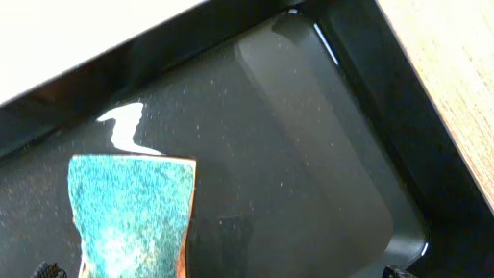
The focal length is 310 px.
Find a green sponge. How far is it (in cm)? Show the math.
Pixel: (131, 191)
Opposite edges: (81, 250), (183, 253)
Apparent size = sqrt((183 - 81)**2 + (253 - 250)**2) = 102 px
Real size ~ 4.4 cm
Depth = focal length * real size / apparent size = 310 * 4.4 / 102 = 13.4 cm
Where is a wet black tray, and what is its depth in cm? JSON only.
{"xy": [267, 88], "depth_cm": 18.0}
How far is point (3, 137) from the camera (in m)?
0.139
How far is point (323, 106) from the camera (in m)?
0.185
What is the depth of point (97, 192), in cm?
13.4
